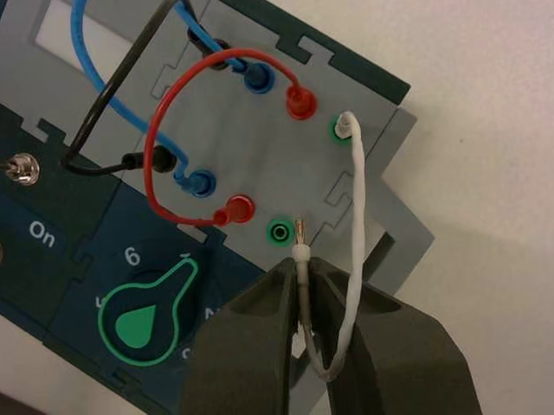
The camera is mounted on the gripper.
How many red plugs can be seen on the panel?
Two

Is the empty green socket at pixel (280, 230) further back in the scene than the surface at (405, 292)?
No.

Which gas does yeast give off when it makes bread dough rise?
Carbon dioxide

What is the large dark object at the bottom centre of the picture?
It is a gripper holding the end of a white cable.

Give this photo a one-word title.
Wiring

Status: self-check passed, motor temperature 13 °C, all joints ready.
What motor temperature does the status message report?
13 °C

